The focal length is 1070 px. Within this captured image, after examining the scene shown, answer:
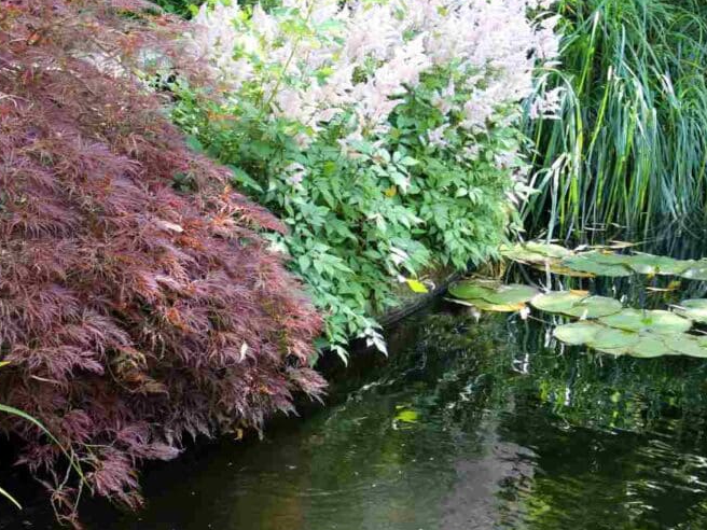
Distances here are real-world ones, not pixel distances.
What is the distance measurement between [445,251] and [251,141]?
4.06 feet

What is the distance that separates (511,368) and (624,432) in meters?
0.64

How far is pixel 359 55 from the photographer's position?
3.61m

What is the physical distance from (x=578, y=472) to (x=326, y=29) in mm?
1534

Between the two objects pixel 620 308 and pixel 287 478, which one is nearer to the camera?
pixel 287 478

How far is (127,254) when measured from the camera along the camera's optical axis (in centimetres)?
257

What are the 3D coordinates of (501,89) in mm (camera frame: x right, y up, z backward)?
(611, 722, -4388)

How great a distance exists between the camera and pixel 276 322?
9.77 feet

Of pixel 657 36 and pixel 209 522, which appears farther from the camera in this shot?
pixel 657 36

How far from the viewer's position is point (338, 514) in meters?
2.73

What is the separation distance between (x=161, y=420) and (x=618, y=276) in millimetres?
2758

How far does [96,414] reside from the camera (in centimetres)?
271

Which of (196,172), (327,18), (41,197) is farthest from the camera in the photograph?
(327,18)

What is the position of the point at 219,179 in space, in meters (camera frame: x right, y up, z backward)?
(-0.38, 0.24, -3.06)

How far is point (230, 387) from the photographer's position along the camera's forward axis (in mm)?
2933

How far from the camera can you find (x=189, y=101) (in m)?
3.47

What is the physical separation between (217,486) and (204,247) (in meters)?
0.65

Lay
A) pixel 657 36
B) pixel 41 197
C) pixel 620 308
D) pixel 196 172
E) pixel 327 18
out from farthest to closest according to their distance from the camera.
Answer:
pixel 657 36 > pixel 620 308 > pixel 327 18 > pixel 196 172 > pixel 41 197

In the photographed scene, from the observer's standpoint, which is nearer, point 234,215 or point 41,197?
point 41,197

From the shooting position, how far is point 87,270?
2.55 metres

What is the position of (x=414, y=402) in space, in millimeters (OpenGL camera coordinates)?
(201, -454, -3528)

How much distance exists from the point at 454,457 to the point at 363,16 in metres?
1.54

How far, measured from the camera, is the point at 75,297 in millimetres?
2539
